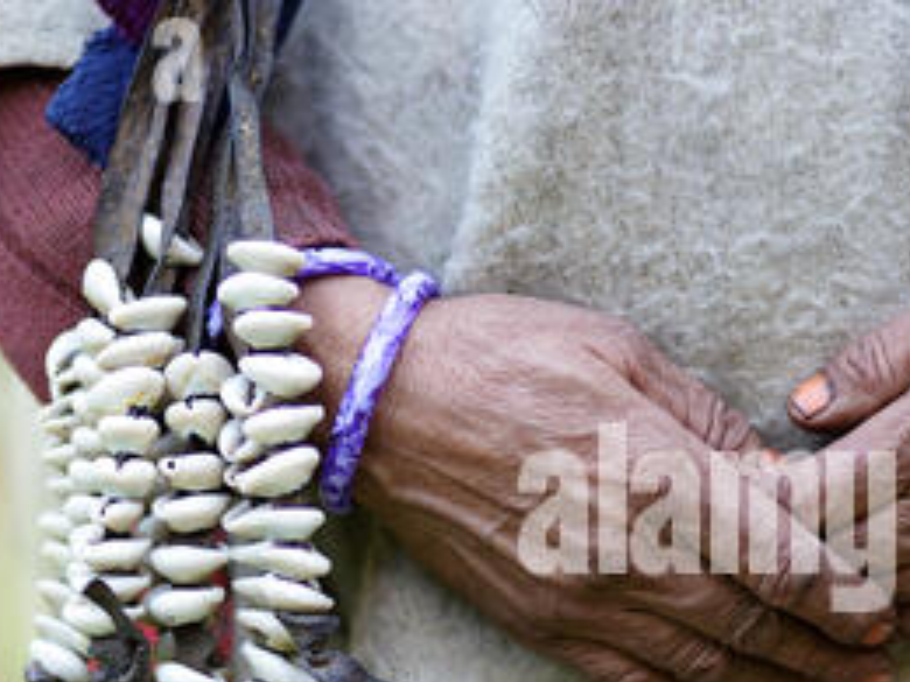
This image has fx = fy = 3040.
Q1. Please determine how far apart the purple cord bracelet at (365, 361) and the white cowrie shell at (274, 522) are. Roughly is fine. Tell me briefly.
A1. 2 in or so.

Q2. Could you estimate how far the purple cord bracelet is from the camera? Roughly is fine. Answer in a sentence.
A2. I'd estimate 32 in.

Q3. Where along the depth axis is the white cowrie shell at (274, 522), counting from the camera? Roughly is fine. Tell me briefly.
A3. 31 in from the camera.

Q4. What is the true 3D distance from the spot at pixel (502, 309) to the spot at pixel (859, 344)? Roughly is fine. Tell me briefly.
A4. About 4 in.

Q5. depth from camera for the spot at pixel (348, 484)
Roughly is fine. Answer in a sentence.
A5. The depth is 32 in.

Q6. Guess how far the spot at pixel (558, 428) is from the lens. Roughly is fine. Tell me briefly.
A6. About 31 in from the camera.

